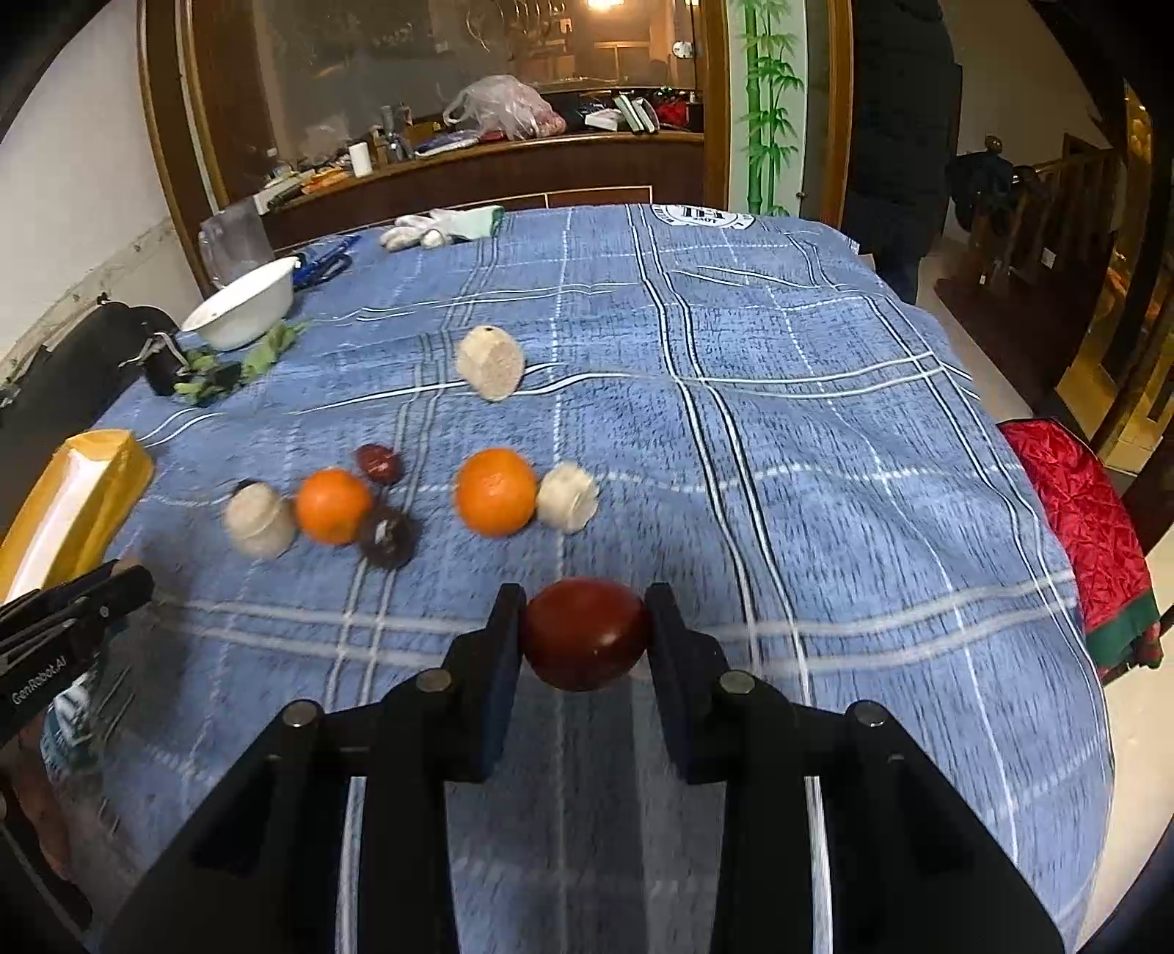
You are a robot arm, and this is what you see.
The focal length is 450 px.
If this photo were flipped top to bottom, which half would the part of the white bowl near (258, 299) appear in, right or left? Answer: left
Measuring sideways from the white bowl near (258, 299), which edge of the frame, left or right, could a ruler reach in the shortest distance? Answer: left
